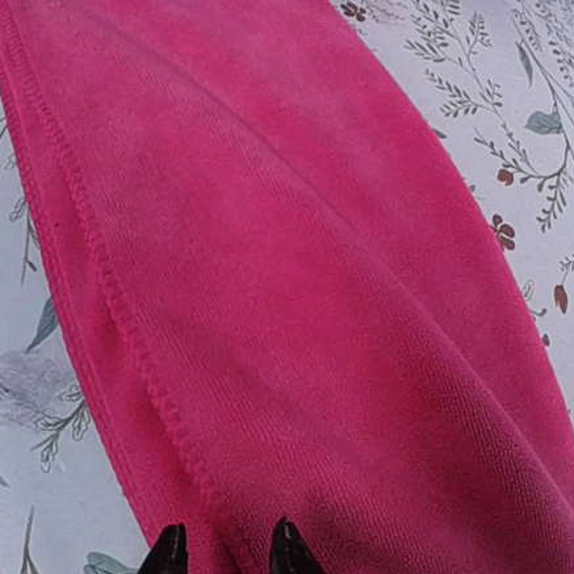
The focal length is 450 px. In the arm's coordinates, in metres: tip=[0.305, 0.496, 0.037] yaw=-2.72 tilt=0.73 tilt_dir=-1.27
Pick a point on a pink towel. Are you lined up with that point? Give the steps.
Pink towel: at (304, 342)
Spot straight below the gripper: (221, 526)
Error right in the image ≈ 0.024 m
Error up in the image ≈ 0.049 m
Image right, in the arm's axes = (cos(yaw), sin(yaw)) = (cos(-2.72), sin(-2.72)) = (-0.912, -0.409)
Image up, in the arm's axes = (-sin(yaw), cos(yaw)) = (0.409, -0.912)
Move = error right * image right + error up * image up = 0.024 * (-0.912, -0.409) + 0.049 * (0.409, -0.912) = (-0.002, -0.055) m
Goal = tip + move = (0.305, 0.496) + (-0.002, -0.055) = (0.303, 0.441) m
Distance to move = sqrt((-0.002)^2 + (-0.055)^2) = 0.055 m
Lined up (within 0.02 m)? 0.055 >= 0.02, so no
